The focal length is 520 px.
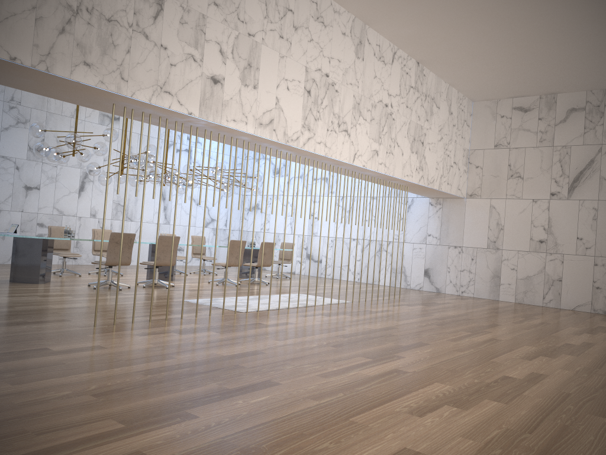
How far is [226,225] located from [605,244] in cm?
1122

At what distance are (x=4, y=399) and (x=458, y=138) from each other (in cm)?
1169

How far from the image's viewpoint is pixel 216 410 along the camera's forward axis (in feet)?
10.9

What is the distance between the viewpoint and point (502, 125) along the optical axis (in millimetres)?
13067

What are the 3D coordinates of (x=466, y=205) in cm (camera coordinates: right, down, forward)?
(419, -56, 1349)

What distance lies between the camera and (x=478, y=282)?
13.2 meters

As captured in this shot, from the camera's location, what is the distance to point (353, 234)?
15506 millimetres

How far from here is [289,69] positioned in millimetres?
7689

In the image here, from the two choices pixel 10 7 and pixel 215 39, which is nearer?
pixel 10 7

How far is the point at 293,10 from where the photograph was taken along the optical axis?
770 cm

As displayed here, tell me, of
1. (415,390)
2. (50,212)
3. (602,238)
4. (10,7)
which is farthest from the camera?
(50,212)

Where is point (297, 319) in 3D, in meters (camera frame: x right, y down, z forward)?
(-0.07, 1.29, 7.35)

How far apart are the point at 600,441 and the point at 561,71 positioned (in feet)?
31.2

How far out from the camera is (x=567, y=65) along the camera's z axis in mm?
10501

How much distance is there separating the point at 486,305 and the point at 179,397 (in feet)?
30.4

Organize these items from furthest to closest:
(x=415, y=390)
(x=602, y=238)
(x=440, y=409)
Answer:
(x=602, y=238) → (x=415, y=390) → (x=440, y=409)

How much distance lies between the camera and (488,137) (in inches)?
522

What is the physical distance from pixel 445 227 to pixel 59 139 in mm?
10116

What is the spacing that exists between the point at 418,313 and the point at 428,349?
3.31 metres

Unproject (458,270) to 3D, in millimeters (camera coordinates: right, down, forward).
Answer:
(3997, 1104, 13503)

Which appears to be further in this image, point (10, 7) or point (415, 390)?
point (10, 7)

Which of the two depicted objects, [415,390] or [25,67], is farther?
[25,67]

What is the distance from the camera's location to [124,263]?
30.4 ft
